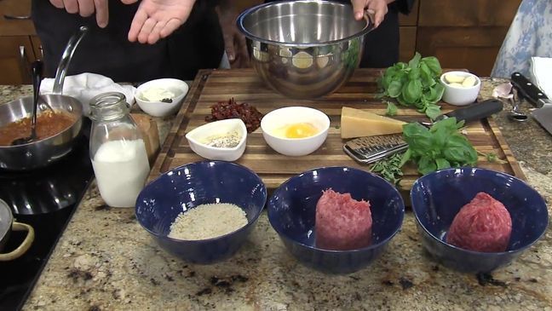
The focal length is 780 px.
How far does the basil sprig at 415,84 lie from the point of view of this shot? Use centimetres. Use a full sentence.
Seen from the camera, the basil sprig at 415,84 lies at a depth of 129.2 centimetres.
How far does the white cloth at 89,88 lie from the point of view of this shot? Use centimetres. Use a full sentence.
Seen from the camera, the white cloth at 89,88 lies at a depth of 135.6 centimetres.
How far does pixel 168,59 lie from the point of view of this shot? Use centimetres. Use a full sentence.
Seen from the camera, pixel 168,59 lies at a depth of 154.7 centimetres.
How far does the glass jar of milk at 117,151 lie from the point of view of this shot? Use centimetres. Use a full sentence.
Seen from the camera, the glass jar of milk at 117,151 lies at a depth of 110.5 centimetres.
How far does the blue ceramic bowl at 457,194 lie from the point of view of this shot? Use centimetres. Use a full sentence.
Seen from the camera, the blue ceramic bowl at 457,194 lies at a depth of 105.4 centimetres.
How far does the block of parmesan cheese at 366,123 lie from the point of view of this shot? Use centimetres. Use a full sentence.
Seen from the camera, the block of parmesan cheese at 366,123 lies at a depth of 120.6 centimetres.
